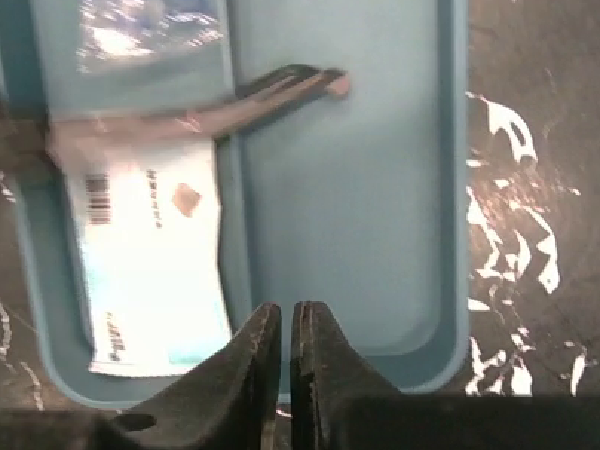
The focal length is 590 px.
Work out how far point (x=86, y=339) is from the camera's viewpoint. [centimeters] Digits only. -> 23.8
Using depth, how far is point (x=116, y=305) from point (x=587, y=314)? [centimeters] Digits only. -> 18.9
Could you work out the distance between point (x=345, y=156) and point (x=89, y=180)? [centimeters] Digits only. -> 9.8
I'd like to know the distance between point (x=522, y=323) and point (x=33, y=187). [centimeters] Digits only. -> 19.7
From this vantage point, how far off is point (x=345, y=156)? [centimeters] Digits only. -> 22.2
